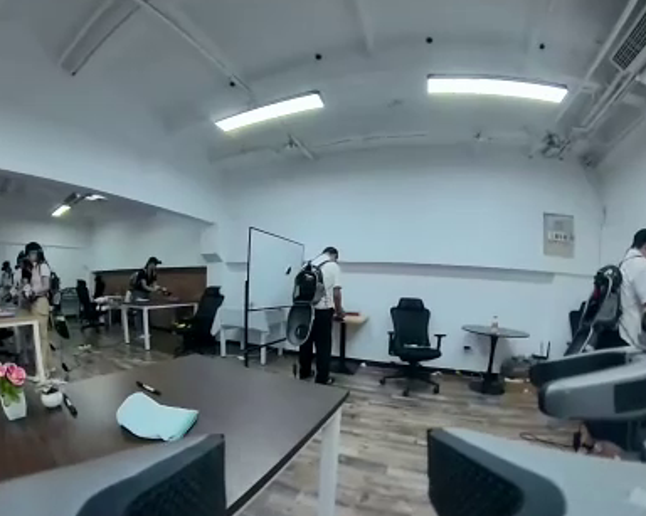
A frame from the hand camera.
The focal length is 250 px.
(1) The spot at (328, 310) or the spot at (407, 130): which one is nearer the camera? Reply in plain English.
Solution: Depth-wise, of the spot at (328, 310) and the spot at (407, 130), the nearer is the spot at (328, 310).
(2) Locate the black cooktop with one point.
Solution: I can't tell, because I don't see any black cooktop.
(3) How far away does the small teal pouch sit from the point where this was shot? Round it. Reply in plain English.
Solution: The distance between the lens and the small teal pouch is 46 cm.
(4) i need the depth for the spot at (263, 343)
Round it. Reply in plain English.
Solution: The spot at (263, 343) lies at roughly 311 cm from the camera.
